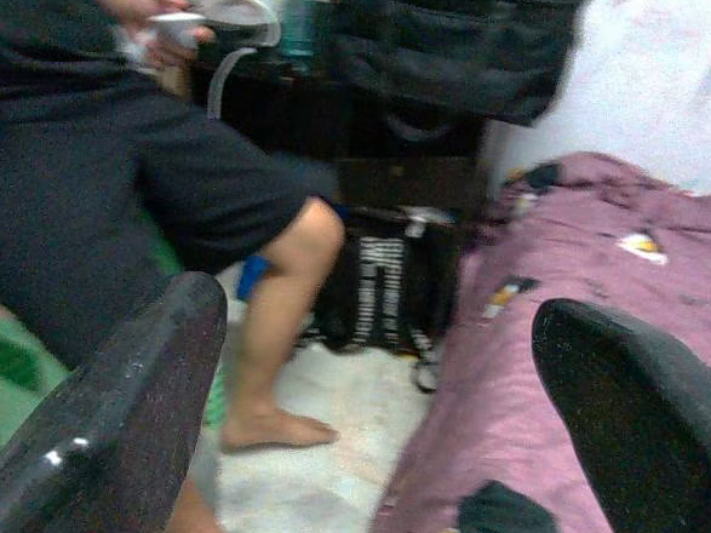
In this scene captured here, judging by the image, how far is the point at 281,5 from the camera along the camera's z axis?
3.714 ft

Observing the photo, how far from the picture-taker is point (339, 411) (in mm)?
1106

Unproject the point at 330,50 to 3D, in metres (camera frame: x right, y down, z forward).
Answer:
(-0.051, -0.424, 0.967)

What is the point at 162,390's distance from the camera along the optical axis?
0.223ft

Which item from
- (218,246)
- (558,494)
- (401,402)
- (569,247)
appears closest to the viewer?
(558,494)

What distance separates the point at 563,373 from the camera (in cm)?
9.1

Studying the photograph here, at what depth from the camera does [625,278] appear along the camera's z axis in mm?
883

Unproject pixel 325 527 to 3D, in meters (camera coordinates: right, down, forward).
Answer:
(-0.055, 0.472, 0.877)

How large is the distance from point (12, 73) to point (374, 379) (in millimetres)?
921

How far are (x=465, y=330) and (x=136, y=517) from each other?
1014 mm

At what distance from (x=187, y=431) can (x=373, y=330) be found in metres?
1.136

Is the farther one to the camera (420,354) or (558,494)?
(420,354)

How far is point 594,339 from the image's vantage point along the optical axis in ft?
0.264

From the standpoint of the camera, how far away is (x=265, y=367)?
882mm

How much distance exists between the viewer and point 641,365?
69mm

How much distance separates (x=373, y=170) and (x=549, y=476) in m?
0.718

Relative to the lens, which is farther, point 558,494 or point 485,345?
point 485,345

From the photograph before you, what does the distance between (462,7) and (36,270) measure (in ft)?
2.521

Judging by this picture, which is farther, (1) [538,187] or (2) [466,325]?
(1) [538,187]

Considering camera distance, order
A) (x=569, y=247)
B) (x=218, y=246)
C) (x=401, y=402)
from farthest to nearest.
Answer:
1. (x=401, y=402)
2. (x=569, y=247)
3. (x=218, y=246)

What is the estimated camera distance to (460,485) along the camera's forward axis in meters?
0.534

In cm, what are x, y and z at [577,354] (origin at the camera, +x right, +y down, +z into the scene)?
(3.9, 1.5, 8.6)

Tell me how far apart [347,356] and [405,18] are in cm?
78.3
